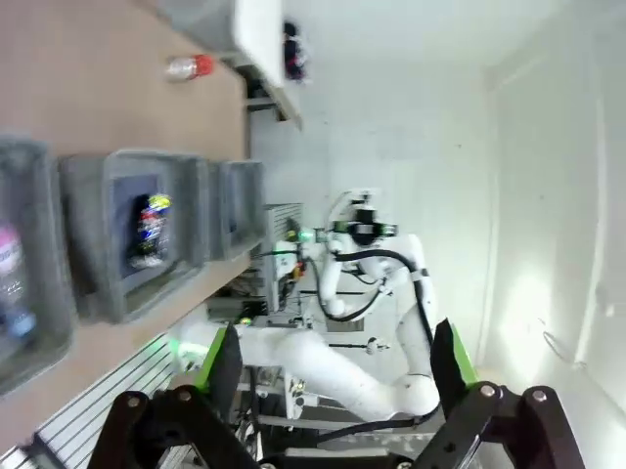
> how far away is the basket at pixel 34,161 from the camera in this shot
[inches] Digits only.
10.3
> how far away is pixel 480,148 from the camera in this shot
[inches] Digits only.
126.0
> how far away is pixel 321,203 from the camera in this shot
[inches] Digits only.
138.0
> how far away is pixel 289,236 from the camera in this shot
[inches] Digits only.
89.7
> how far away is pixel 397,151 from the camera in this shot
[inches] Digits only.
131.5
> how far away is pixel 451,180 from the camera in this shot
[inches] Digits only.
130.0
